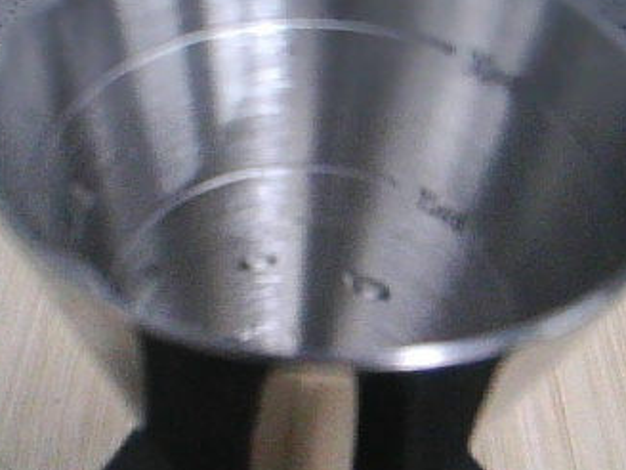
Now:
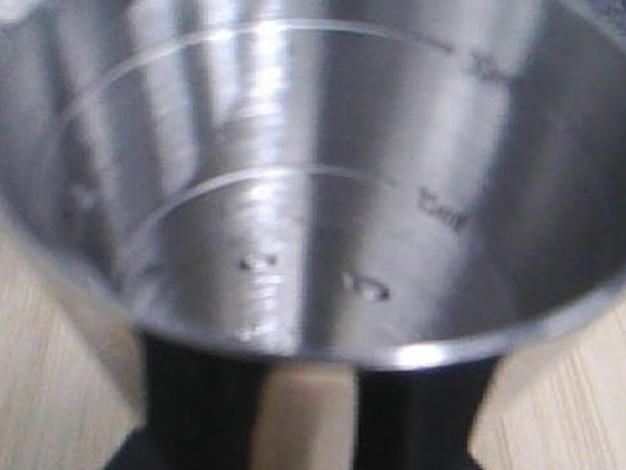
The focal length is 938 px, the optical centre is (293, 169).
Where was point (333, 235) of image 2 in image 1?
moved
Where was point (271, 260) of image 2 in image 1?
moved
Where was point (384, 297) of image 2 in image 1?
moved
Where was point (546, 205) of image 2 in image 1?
moved
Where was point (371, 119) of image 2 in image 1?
moved
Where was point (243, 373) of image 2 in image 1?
on the gripper
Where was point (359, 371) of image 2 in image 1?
on the gripper
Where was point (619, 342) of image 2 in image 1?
out of view
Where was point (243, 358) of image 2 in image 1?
on the gripper
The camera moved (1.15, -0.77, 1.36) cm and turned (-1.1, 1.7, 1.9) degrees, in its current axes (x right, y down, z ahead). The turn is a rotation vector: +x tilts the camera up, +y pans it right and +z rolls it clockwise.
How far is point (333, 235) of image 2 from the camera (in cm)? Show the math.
Match in image 1: it moved, so can't triangulate
Estimated depth ≈ 11.0 cm
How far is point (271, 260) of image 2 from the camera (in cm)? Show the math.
Match in image 1: it moved, so can't triangulate
Estimated depth ≈ 11.1 cm
